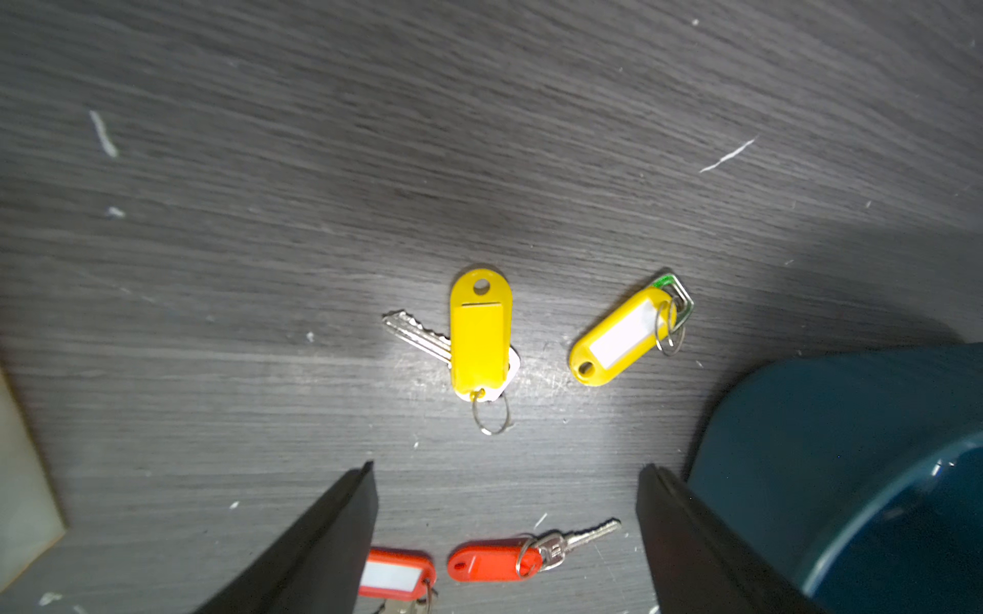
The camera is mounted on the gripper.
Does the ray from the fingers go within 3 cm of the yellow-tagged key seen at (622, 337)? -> No.
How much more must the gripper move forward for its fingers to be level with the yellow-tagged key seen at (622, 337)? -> Around 55 mm.
